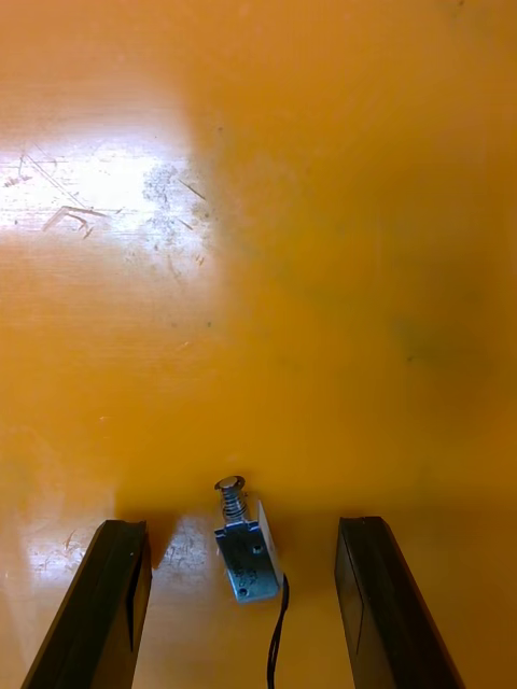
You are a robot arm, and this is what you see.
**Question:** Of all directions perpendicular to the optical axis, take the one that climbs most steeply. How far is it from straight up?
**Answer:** about 77°

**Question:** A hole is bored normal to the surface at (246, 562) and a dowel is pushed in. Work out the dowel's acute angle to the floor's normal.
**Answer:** about 1°

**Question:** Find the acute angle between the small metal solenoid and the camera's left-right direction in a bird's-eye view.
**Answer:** about 74°

